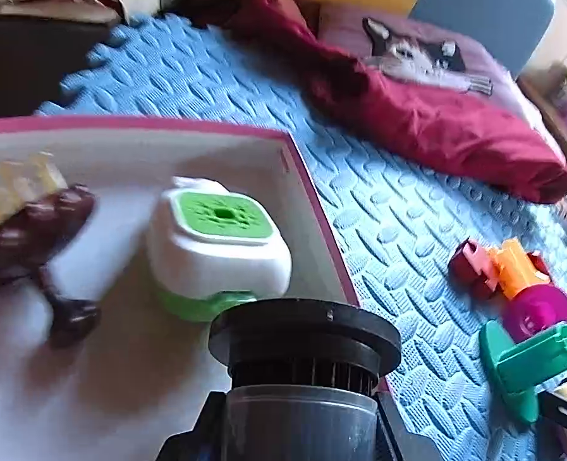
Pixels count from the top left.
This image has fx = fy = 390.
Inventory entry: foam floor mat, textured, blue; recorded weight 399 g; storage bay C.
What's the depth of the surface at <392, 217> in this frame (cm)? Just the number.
26.9
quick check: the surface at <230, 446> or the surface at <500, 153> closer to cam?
surface at <230, 446>
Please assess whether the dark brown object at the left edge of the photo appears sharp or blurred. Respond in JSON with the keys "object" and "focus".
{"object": "dark brown object at the left edge", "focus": "blurred"}
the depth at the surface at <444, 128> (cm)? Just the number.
33.5
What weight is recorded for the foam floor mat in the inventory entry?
399 g
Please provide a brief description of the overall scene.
A white box with a pink rim rests on a blue textured foam mat and holds a white and green object and a dark brown item. Several brightly coloured pieces lie on the mat to the right, while a dark red cloth and a patterned pillow are visible behind. A black and translucent gripper part extends into the view from the bottom.
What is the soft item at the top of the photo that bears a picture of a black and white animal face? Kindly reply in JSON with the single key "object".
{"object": "pillow"}
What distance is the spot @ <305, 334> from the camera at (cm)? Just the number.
9.3
